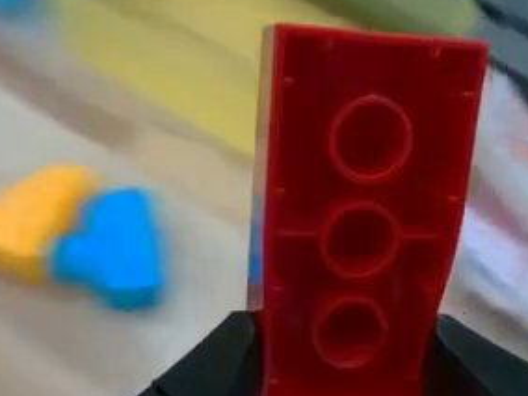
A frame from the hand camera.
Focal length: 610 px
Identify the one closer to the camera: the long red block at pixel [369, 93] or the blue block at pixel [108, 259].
long red block
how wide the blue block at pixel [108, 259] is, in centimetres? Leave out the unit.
5.8
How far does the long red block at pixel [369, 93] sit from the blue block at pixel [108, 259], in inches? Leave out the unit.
10.3
